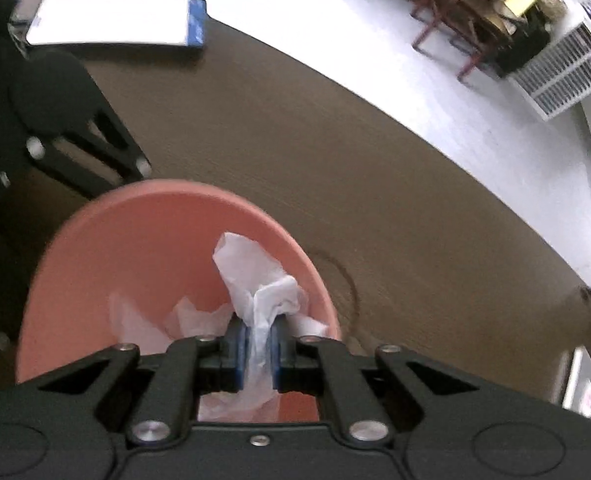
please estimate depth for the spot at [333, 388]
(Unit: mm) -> 71
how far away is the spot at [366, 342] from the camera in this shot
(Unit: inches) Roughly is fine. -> 10
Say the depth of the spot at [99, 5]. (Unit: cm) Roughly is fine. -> 22
